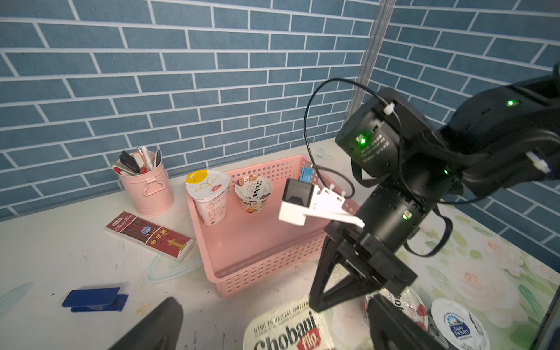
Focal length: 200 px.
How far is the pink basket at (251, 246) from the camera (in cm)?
46.2
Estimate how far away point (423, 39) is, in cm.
59.2
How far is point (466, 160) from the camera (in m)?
0.162
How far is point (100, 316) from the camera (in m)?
0.322
